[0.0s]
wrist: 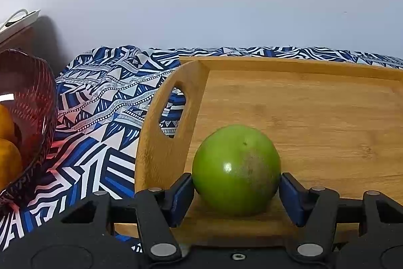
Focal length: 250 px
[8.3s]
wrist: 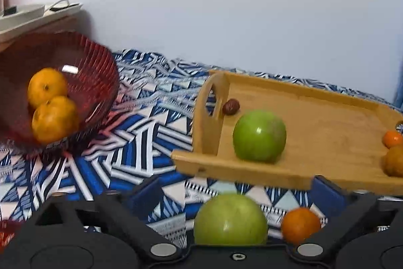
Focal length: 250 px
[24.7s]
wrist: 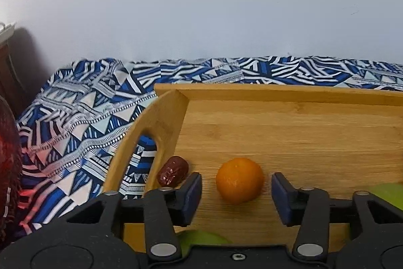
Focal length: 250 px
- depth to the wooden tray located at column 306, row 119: 260 millimeters
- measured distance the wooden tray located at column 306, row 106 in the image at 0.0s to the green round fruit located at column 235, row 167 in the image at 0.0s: 166 millimeters
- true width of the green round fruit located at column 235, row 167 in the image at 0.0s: 50 millimeters
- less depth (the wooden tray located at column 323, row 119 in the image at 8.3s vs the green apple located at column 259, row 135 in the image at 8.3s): the green apple
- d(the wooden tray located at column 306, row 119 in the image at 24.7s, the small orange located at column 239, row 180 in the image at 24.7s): 120 millimeters
